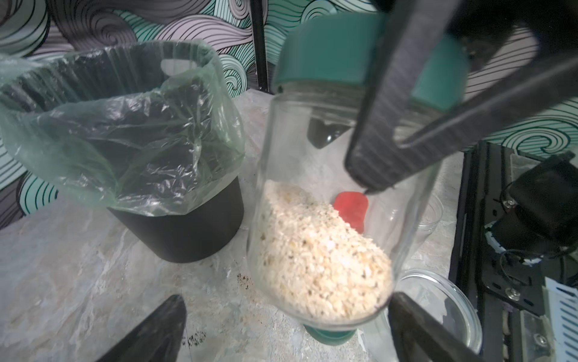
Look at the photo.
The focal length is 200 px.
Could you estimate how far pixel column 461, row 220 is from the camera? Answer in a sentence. The camera is separated from pixel column 461, row 220 by 0.374m.
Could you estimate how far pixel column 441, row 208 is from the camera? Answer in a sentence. The camera is separated from pixel column 441, row 208 by 0.391m.
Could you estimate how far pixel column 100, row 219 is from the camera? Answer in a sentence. The camera is separated from pixel column 100, row 219 by 0.398m.
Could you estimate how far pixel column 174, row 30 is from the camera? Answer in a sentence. The camera is separated from pixel column 174, row 30 by 0.518m.
